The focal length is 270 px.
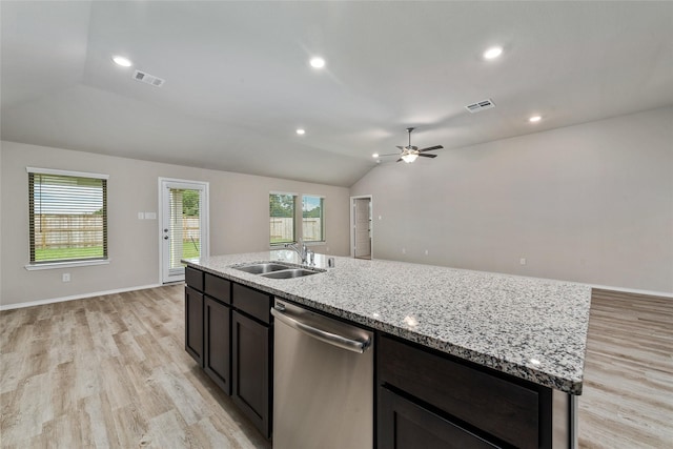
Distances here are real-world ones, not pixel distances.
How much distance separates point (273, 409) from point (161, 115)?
14.3 ft

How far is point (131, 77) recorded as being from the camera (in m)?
3.08

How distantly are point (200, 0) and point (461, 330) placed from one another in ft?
8.37

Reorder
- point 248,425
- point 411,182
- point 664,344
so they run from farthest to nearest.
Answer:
point 411,182, point 664,344, point 248,425

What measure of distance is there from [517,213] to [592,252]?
1.31m

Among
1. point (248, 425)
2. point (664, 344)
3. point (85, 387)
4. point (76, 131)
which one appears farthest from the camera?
point (76, 131)

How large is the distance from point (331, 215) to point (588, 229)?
5876 millimetres

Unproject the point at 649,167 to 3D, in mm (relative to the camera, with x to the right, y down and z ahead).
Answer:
(4920, -893, 4320)

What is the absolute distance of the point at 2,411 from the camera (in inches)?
69.5

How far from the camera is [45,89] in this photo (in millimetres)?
3211

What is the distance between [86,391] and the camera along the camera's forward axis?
1.98 metres

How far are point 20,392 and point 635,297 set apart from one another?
721 centimetres

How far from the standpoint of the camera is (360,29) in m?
2.27

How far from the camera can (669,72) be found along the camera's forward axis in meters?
3.11

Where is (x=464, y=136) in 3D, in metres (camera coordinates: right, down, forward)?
(2.53, -1.75, 5.44)

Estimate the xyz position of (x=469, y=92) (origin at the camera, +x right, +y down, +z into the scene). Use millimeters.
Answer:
(1661, -1654, 3430)

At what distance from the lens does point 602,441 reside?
154 centimetres

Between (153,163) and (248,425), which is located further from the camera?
(153,163)

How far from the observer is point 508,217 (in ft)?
18.6

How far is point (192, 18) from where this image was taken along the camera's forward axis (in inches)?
82.7

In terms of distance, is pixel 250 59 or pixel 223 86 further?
pixel 223 86

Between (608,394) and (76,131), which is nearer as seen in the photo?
(608,394)

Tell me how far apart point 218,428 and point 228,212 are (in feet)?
16.7
